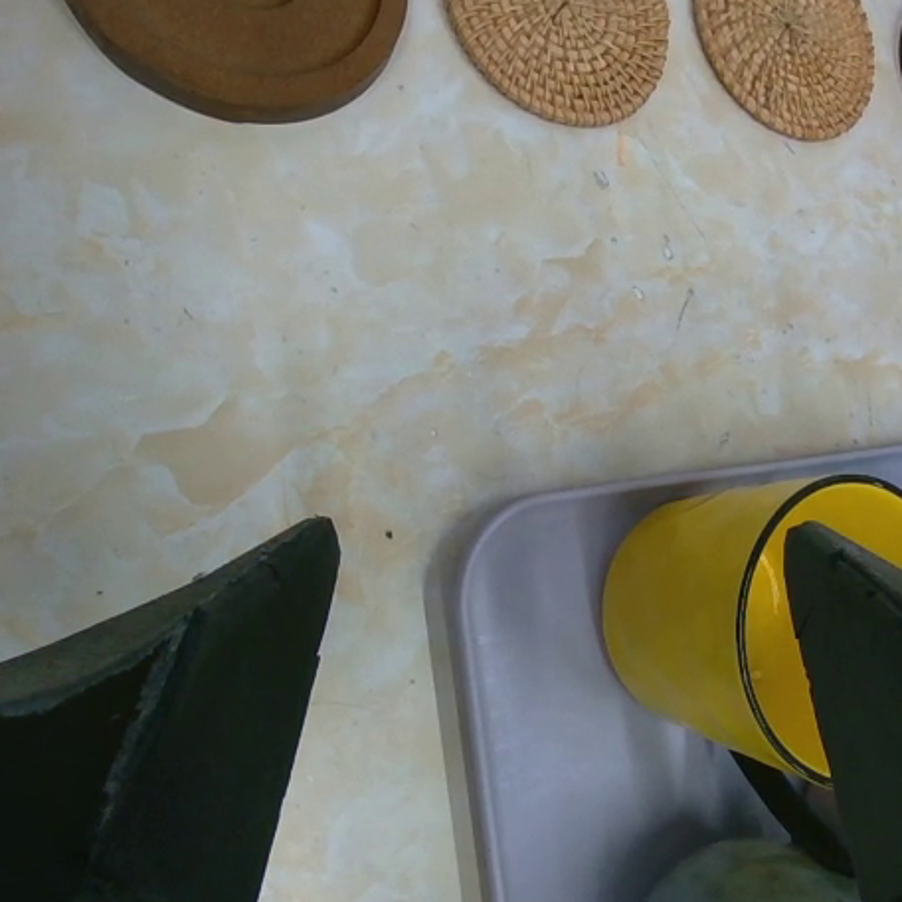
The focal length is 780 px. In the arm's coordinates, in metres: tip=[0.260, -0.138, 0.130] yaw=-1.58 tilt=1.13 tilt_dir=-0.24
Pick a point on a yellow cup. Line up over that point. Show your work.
Yellow cup: at (697, 620)
Where the gripper would land: (416, 567)
Error right in the image ≈ 0.065 m
Error up in the image ≈ -0.017 m
Image right, in the arm's axes = (cos(yaw), sin(yaw)) = (cos(-1.58), sin(-1.58)) = (-0.009, -1.000)
Image up, in the arm's axes = (-sin(yaw), cos(yaw)) = (1.000, -0.009)
Move = error right × image right + error up × image up = 0.065 × (-0.009, -1.000) + (-0.017) × (1.000, -0.009) = (-0.018, -0.065) m
Goal = tip + move = (0.260, -0.138) + (-0.018, -0.065) = (0.242, -0.203) m
Length of the move = √((-0.018)² + (-0.065)²) = 0.067 m
Lined up before moving (within 0.02 m)? 0.067 ≥ 0.02, so no
